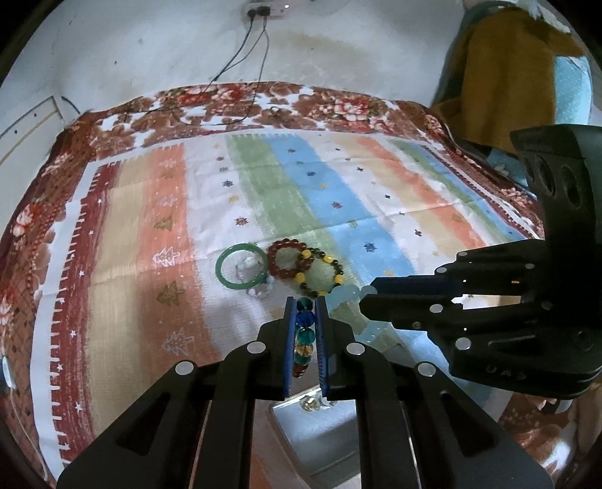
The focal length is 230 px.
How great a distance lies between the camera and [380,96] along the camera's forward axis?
3.457ft

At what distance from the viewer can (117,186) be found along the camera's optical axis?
0.379 metres

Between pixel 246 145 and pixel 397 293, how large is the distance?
561 millimetres

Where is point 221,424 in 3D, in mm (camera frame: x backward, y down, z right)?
(-43, 45, -21)

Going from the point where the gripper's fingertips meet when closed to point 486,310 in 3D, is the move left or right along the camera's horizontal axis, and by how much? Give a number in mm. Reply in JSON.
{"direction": "right", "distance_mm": 85}

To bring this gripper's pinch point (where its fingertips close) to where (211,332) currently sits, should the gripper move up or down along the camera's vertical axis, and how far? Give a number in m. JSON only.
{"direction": "down", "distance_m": 0.064}

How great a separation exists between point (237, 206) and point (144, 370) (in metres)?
0.307

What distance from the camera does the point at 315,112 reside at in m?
0.827

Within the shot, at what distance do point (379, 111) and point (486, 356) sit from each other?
1149 millimetres

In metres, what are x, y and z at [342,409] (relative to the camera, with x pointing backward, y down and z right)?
(-0.210, 0.180, 0.042)

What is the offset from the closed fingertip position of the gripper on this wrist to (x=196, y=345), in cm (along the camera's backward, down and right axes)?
(-9.8, 7.7, -12.4)

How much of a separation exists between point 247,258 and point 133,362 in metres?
0.216

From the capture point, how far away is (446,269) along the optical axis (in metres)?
0.126

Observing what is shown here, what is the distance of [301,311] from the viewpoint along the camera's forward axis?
0.382 ft

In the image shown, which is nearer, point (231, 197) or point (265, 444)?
point (265, 444)

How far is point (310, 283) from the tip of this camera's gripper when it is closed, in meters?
0.192

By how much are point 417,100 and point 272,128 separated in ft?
3.630

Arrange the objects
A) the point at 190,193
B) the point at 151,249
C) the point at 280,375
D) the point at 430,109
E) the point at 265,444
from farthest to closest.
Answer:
the point at 430,109 > the point at 190,193 > the point at 151,249 > the point at 265,444 > the point at 280,375

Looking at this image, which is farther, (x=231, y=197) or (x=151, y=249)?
(x=231, y=197)

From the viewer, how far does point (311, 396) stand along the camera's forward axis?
0.216 meters

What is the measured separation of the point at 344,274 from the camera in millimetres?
345

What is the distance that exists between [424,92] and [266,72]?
100.8cm

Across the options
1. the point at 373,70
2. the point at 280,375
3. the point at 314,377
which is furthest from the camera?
the point at 373,70

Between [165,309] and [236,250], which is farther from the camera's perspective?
[236,250]

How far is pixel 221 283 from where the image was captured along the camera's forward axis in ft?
0.967

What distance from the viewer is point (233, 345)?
0.240 metres

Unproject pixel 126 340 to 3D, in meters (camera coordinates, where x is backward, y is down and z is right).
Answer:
(-0.204, 0.113, -0.219)
